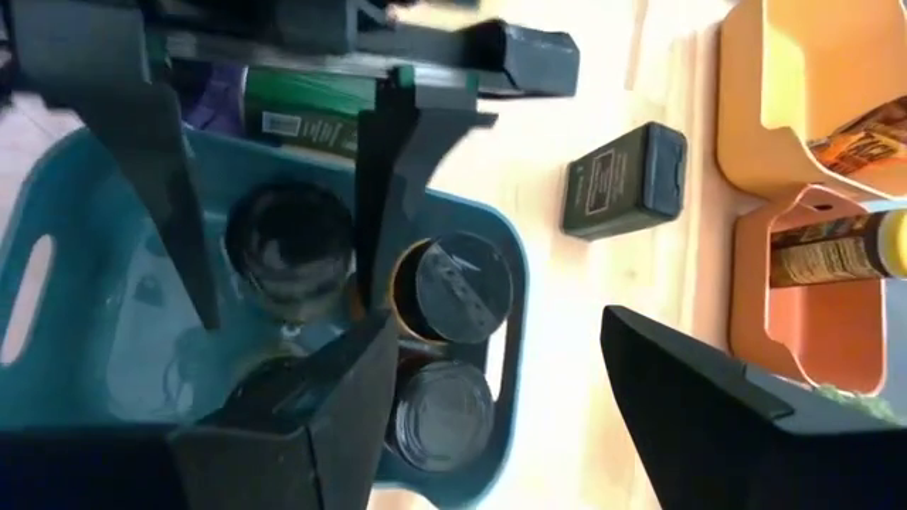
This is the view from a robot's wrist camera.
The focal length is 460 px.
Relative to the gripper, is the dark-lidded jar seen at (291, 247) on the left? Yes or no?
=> Yes
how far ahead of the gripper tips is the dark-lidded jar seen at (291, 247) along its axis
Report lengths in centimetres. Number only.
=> 5.8
